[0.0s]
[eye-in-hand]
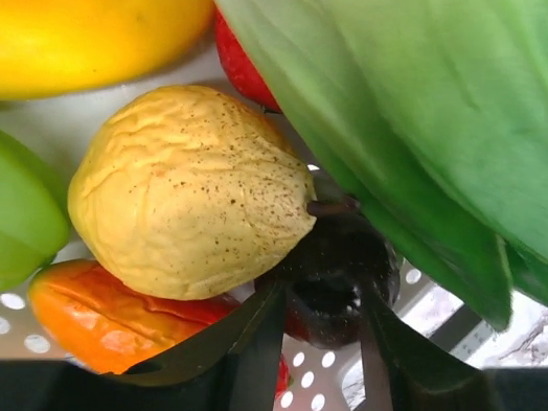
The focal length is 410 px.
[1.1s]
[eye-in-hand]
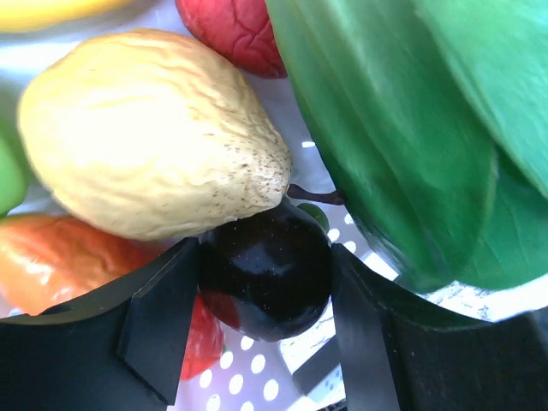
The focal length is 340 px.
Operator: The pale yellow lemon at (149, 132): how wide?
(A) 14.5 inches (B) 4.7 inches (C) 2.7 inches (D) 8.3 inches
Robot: C
